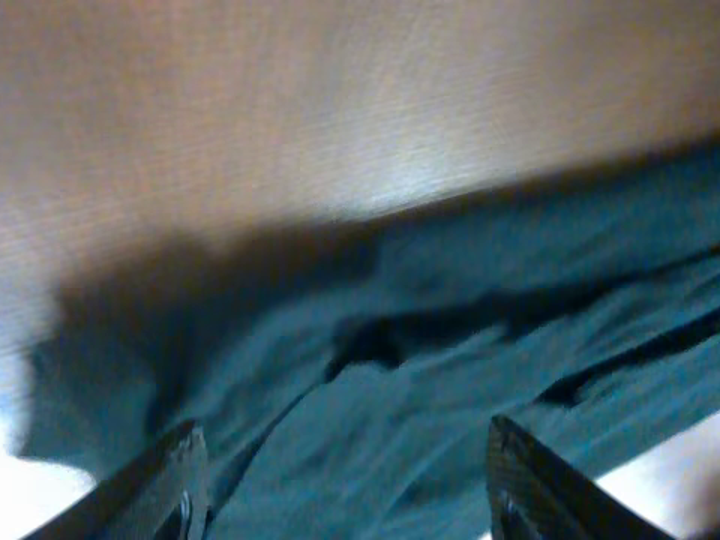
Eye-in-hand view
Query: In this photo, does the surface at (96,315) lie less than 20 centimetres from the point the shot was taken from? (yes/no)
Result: yes
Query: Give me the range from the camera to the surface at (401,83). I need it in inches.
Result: 5.3 inches
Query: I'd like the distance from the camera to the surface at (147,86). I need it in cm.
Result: 11.4 centimetres
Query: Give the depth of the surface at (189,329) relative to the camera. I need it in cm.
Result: 14.7 centimetres
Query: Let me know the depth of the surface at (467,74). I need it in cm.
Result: 14.2 centimetres
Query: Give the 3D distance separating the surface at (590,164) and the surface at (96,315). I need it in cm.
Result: 16.9 centimetres
